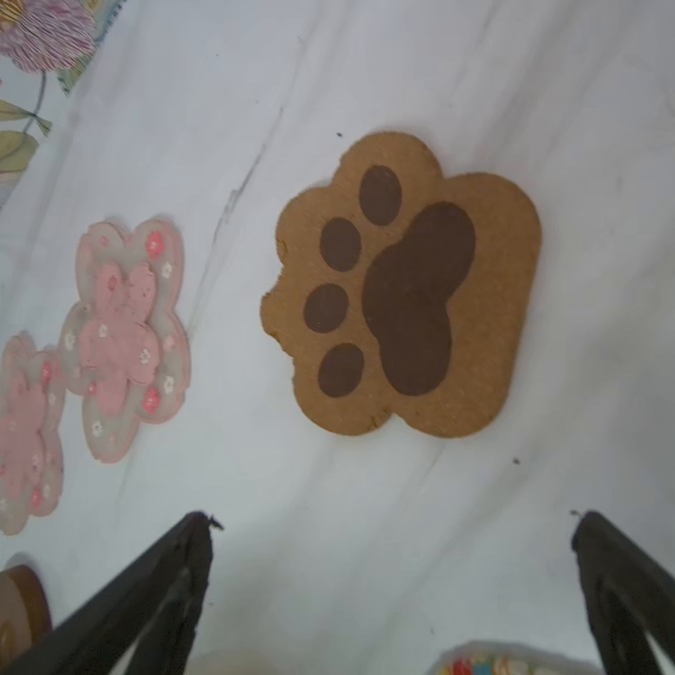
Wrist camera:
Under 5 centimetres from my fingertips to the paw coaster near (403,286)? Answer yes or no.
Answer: no
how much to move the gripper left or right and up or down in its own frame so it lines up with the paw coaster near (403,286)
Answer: right 0.8 centimetres, then up 3.0 centimetres
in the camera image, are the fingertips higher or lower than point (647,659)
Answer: higher
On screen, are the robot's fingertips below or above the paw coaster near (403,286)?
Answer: below
